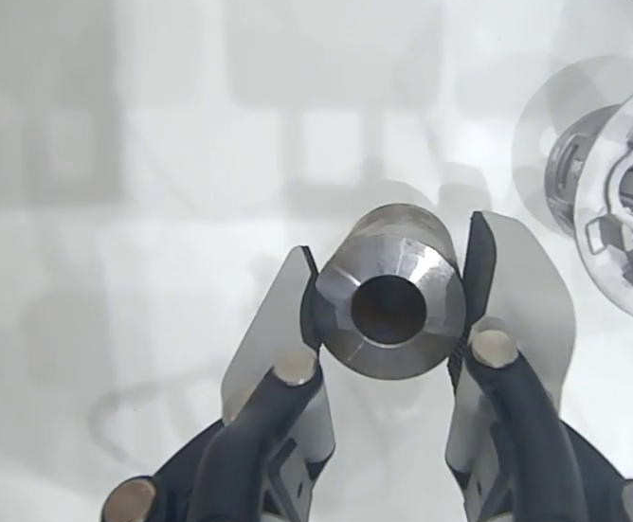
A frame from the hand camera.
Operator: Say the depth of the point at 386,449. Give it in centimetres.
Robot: ~18.7 centimeters.
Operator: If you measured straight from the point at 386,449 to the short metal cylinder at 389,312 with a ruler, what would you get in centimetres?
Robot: ~10.6 centimeters.
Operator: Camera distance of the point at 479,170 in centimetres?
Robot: ~14.3 centimeters.
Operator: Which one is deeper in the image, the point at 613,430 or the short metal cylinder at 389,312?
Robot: The point at 613,430.
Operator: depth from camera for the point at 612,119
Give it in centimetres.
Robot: ~8.3 centimeters.
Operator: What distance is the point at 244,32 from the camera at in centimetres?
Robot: ~14.7 centimeters.
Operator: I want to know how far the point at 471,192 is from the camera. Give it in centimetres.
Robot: ~14.6 centimeters.
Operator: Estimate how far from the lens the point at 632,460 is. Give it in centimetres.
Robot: ~16.3 centimeters.
